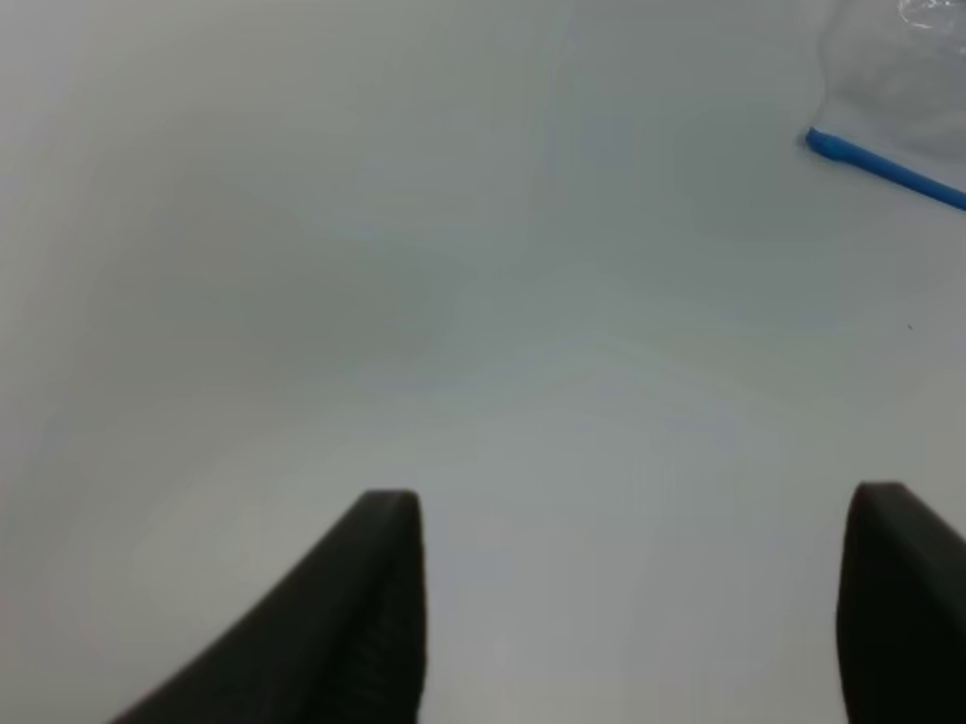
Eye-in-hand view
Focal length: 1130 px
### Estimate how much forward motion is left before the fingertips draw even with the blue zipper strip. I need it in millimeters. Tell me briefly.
Close to 353 mm.

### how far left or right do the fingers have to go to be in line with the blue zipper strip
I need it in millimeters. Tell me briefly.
About 90 mm to the right.

